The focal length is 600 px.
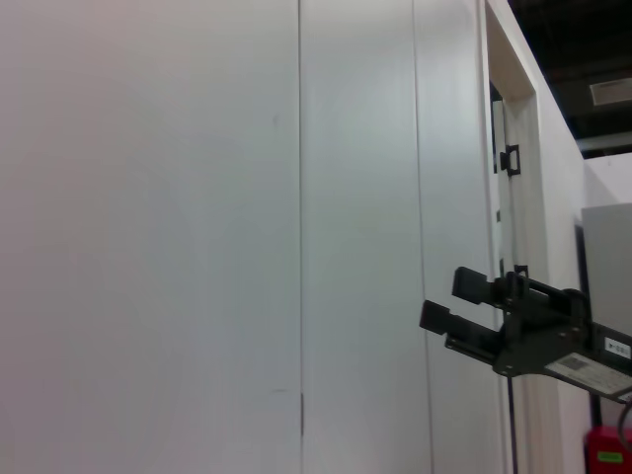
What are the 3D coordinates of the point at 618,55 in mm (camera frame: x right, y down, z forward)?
(2006, -1195, 3940)

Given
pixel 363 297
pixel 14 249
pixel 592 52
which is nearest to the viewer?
pixel 14 249

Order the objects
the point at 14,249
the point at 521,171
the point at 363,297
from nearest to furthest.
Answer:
the point at 14,249
the point at 363,297
the point at 521,171

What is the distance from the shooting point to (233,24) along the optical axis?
1.939 ft

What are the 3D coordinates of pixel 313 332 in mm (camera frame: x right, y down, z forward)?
(4, 102, 658)

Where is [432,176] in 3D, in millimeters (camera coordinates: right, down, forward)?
(193, -100, 950)

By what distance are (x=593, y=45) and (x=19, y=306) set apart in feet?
13.878

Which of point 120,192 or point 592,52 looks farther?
point 592,52

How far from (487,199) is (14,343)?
92.1 centimetres

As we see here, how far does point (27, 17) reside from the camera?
0.426 m

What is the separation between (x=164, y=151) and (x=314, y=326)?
0.856ft

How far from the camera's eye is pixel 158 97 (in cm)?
50.8

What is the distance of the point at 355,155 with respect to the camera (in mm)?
762

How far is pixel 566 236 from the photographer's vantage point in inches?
63.91

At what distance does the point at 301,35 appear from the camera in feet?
2.247

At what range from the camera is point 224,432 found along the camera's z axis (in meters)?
0.539

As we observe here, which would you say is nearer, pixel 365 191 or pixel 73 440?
pixel 73 440

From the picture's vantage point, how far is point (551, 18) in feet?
12.169

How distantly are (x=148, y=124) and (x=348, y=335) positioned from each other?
1.145 feet

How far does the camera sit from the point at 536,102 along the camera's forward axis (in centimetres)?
152.8

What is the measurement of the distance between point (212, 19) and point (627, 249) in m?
1.534

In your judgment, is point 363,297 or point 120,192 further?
point 363,297

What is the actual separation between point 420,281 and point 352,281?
0.189 metres
